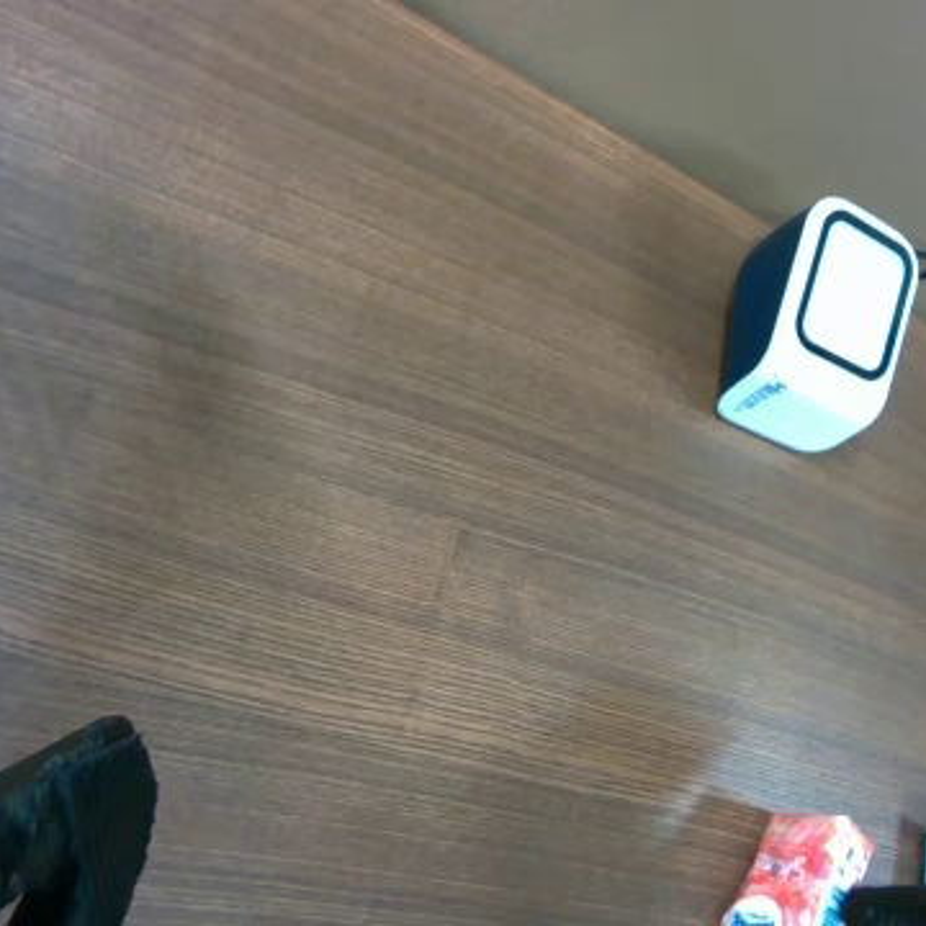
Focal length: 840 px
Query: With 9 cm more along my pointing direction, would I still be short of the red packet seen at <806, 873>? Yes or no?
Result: yes
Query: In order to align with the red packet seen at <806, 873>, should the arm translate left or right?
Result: right
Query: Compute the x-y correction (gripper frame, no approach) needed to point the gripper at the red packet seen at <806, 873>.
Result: 11.5 cm to the right / 28.2 cm down
